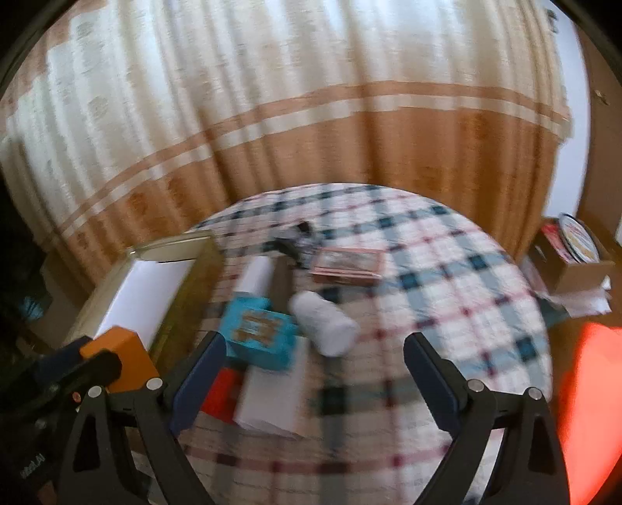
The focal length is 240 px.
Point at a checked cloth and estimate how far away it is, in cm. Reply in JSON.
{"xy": [374, 446], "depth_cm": 12.3}
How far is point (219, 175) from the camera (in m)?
0.495
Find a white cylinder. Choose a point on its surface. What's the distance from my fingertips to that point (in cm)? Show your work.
Where the fingertips would meet: at (315, 333), depth ≈ 12.9 cm
White cylinder: at (329, 328), depth ≈ 17.3 cm
Ahead = object depth - fingertip depth = 17.3 - 12.9 = 4.4 cm
Right of the fingertips ≈ 1.1 cm
Down from the fingertips ≈ 0.9 cm
Distance = sqrt(ahead^2 + right^2 + down^2) = sqrt(4.4^2 + 1.1^2 + 0.9^2) = 4.6 cm
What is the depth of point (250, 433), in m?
0.148
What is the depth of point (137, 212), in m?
0.555
